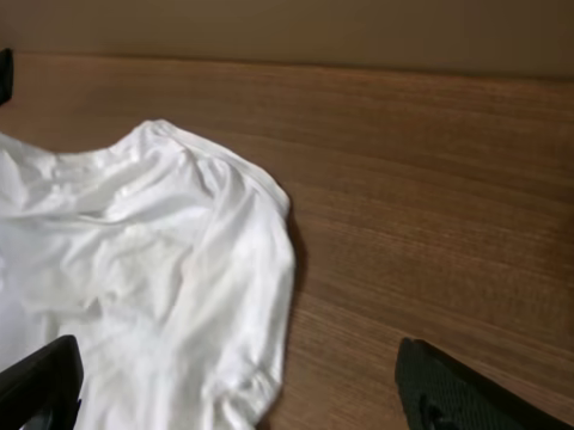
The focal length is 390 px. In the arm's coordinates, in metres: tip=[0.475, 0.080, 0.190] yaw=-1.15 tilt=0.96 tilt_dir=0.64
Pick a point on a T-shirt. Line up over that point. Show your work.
T-shirt: at (114, 245)
Where the gripper would land: (334, 398)
Error right in the image ≈ -0.203 m
Error up in the image ≈ 0.139 m
Image right, in the arm's axes = (cos(yaw), sin(yaw)) = (cos(-1.15), sin(-1.15)) = (0.408, -0.913)
Image up, in the arm's axes = (-sin(yaw), cos(yaw)) = (0.913, 0.408)
Move = error right × image right + error up × image up = -0.203 × (0.408, -0.913) + 0.139 × (0.913, 0.408) = (0.044, 0.242) m
Target = tip + move = (0.475, 0.080) + (0.044, 0.242) = (0.519, 0.322) m
Length of the move = √(0.044² + 0.242²) = 0.246 m
Already lined up (within 0.02 m)? 0.246 ≥ 0.02, so no
